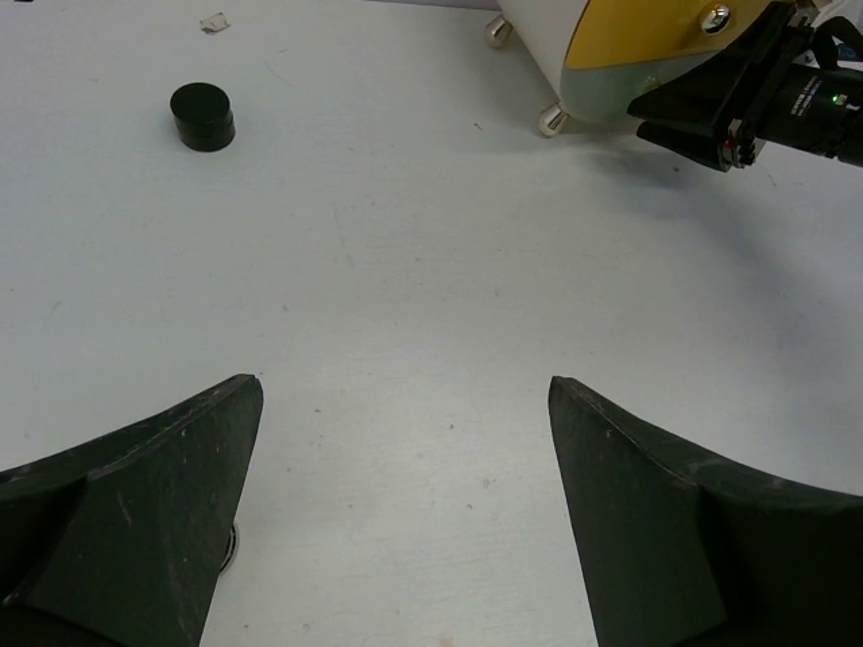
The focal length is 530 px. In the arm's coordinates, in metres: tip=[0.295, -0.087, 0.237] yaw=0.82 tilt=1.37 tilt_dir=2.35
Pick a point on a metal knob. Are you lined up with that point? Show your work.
Metal knob: pixel (715, 26)
Where the gripper would land if it went straight down: (346, 508)
Gap right in the image ≈ 0.245 m
Gap up in the image ≈ 0.340 m
Image right, in the arm's axes = (cos(yaw), sin(yaw)) = (cos(0.82), sin(0.82)) = (0.682, 0.731)
Image up, in the arm's axes = (-sin(yaw), cos(yaw)) = (-0.731, 0.682)
Move = gap right × image right + gap up × image up = 0.245 × (0.682, 0.731) + 0.340 × (-0.731, 0.682) = (-0.081, 0.411) m
Goal = tip + move = (0.295, -0.087) + (-0.081, 0.411) = (0.214, 0.324) m
Distance to move = √((-0.081)² + 0.411²) = 0.419 m
Lined up (within 0.02 m)? 0.419 ≥ 0.02, so no
